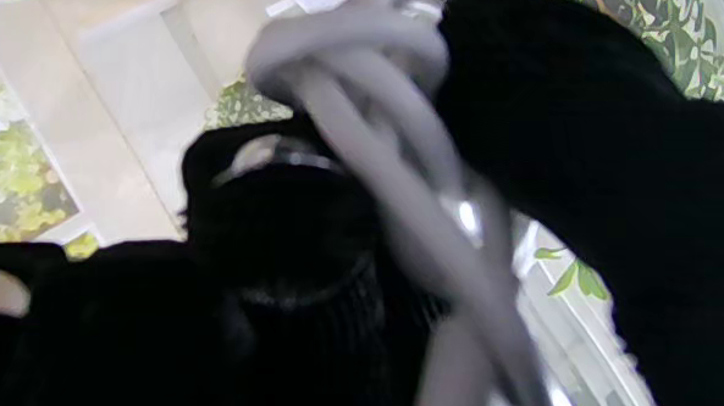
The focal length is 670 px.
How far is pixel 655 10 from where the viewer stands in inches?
28.75

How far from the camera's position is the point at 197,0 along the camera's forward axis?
1.460 ft

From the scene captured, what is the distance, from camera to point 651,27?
726mm

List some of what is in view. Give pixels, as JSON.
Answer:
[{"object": "cable", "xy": [408, 95]}]

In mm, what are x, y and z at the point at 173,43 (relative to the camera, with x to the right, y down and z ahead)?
(-128, -109, 434)

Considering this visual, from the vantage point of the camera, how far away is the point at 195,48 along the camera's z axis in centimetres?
44.2

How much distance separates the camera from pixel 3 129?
1.227ft

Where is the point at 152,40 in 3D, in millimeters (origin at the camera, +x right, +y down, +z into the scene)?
(-141, -109, 427)

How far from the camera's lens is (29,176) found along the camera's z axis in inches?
14.97

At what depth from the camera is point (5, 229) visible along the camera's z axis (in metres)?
0.371

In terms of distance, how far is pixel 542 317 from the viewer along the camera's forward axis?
592 mm
